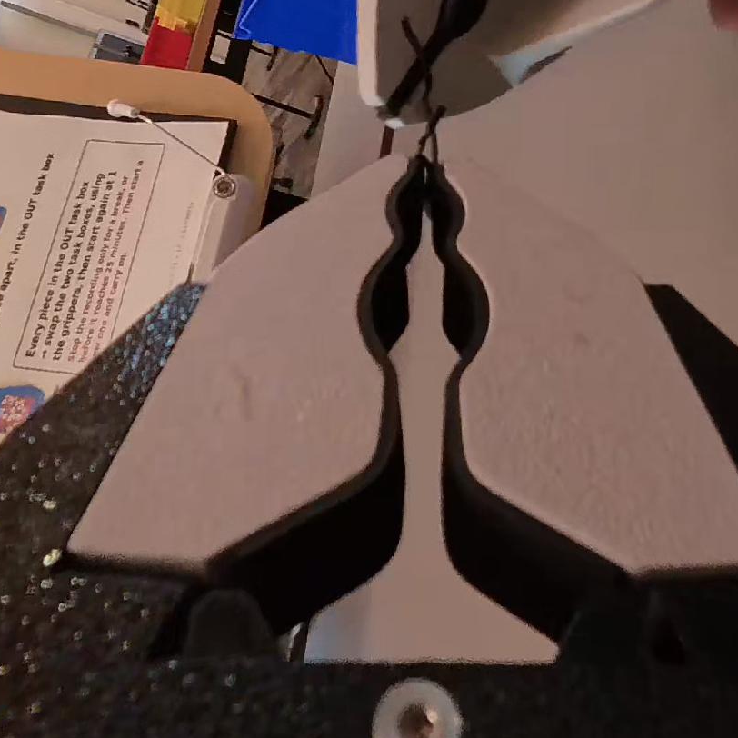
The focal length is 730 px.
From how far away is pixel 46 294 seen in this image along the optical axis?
0.379 meters

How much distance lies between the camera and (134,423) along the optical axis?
0.262 feet

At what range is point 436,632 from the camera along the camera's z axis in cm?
30.3

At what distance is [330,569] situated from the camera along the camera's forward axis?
7.6cm

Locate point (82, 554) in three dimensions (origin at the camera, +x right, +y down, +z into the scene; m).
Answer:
(-0.024, 0.015, 0.070)

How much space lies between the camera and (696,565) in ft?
0.215

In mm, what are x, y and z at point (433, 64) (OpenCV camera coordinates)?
(14, -67, 150)

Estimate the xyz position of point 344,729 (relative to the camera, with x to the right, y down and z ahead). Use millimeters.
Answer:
(-1, 23, 55)

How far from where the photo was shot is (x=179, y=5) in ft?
5.680

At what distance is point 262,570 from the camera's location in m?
0.070

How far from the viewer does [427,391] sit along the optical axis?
34.7 centimetres

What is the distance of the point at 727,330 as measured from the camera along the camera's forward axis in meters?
0.189
